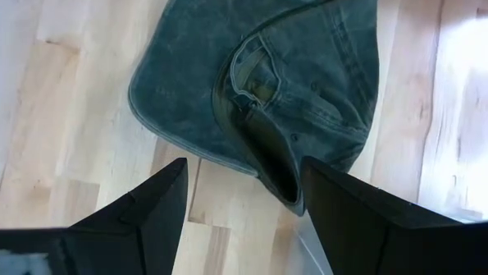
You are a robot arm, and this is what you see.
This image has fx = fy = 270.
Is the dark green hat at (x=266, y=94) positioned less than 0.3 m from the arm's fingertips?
Yep
